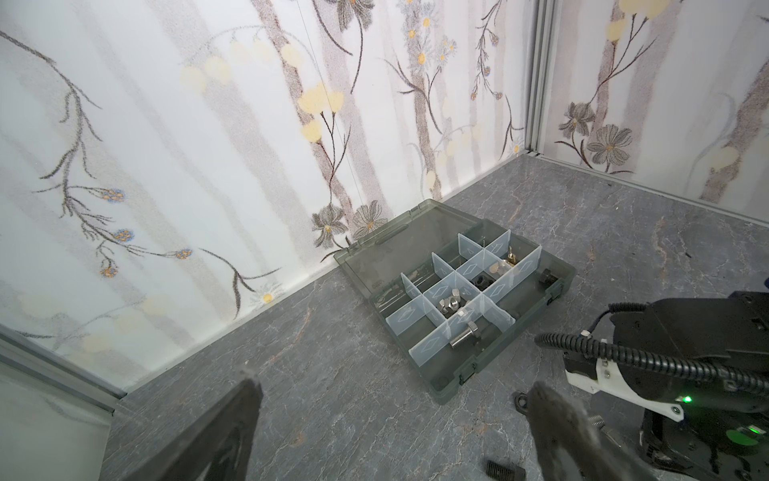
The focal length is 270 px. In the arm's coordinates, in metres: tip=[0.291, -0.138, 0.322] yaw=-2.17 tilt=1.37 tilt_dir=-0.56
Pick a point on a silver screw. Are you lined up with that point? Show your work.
Silver screw: pixel (471, 331)
Where the gripper would land, going straight down: below the image
Error right in the image ≈ 0.071 m
Error up in the image ≈ 0.199 m
Image right, in the arm's axes = (cos(yaw), sin(yaw)) = (cos(-2.17), sin(-2.17)) = (-0.564, -0.826)
Image up, in the arm's axes = (-sin(yaw), cos(yaw)) = (0.826, -0.564)
Move = error right × image right + error up × image up = 0.071 × (-0.564, -0.826) + 0.199 × (0.826, -0.564) = (0.124, -0.171) m
New position = tip + move = (0.291, -0.138) + (0.124, -0.171) = (0.415, -0.309) m
Length of the move = √(0.124² + (-0.171)²) = 0.211 m
Lined up (within 0.02 m)? 0.211 ≥ 0.02, so no
